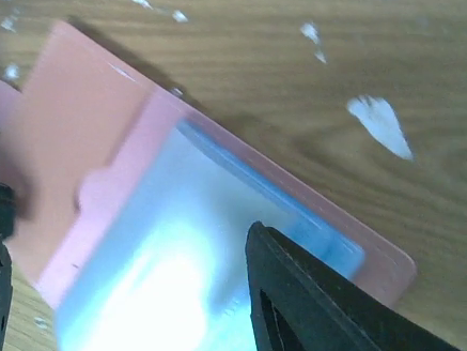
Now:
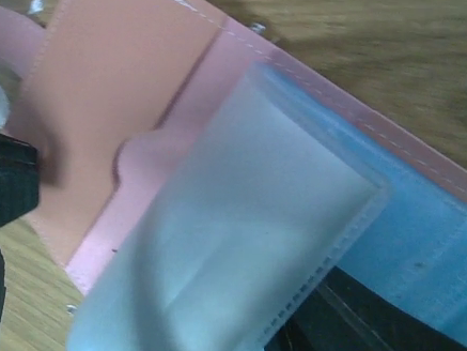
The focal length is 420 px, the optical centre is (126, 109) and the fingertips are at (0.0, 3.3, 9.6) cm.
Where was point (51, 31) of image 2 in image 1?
[25, 94]
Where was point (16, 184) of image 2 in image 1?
out of view
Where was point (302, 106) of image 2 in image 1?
[210, 147]
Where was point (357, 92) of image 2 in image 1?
[243, 136]
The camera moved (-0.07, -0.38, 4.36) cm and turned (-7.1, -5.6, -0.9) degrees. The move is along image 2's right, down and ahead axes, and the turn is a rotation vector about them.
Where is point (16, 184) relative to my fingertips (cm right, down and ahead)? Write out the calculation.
Match in image 1: out of view, so can't triangulate
Estimated depth: about 13.6 cm
Right of the camera = (x - centre x) * depth / focal length = (16 - 126) * 13.6 / 420 = -3.6 cm
Down from the camera = (y - centre y) * depth / focal length = (184 - 109) * 13.6 / 420 = 2.4 cm
Offset = (right, down, depth) - fingertips = (-3.6, 2.4, 13.6) - (0.0, 3.3, 9.6) = (-3.6, -0.9, 4.0) cm
If I closed now, would that point be between the fingertips? no
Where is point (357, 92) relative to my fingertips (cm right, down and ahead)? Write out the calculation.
Match in image 1: (243, 136)
Lens distortion: small
Corrected for the turn = (243, 136) rotated by (7.1, 5.6, 0.9) degrees = (289, 86)
Parallax in x = 289 - 357 = -68 px
Pixels from centre = 289 - 126 = 163 px
Depth = (focal length * move right - pixels from centre * move ahead) / parallax = (420 * (-0.07) - 163 * 4.36) / (-68) = (-29.4 - 710.68) / (-68) = -740.08 / (-68) = 10.9 cm
Right of the camera = (x - centre x) * depth / focal length = (357 - 126) * 10.9 / 420 = 6.0 cm
Down from the camera = (y - centre y) * depth / focal length = (92 - 109) * 10.9 / 420 = -0.4 cm
Offset = (right, down, depth) - fingertips = (6.0, -0.4, 10.9) - (0.0, 3.3, 9.6) = (6.0, -3.7, 1.3) cm
If I closed now, would that point be between the fingertips? no
